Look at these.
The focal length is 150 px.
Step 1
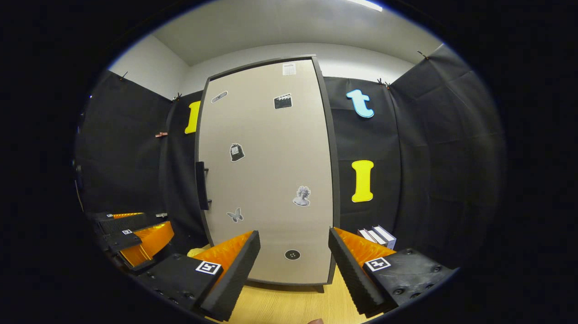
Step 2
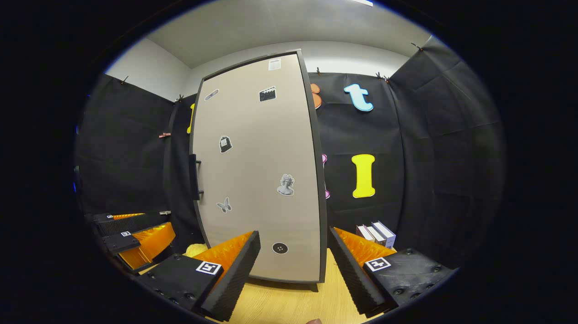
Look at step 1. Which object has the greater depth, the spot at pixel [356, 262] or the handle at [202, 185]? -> It's the handle at [202, 185].
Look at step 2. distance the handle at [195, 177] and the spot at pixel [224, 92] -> Just about 0.308 m.
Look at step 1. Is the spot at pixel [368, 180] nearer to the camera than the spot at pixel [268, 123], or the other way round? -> Going with the spot at pixel [268, 123].
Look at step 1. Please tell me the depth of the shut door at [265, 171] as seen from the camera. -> About 0.346 m.
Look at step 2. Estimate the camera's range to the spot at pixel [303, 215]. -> 0.316 m.
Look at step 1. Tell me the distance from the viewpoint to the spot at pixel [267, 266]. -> About 0.325 m.
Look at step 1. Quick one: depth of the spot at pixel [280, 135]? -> It's 0.348 m away.
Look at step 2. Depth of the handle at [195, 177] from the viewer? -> Close to 0.353 m.
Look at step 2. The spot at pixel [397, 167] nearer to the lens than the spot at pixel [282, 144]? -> No
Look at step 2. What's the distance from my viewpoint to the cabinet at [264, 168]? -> Somewhere near 0.341 m.
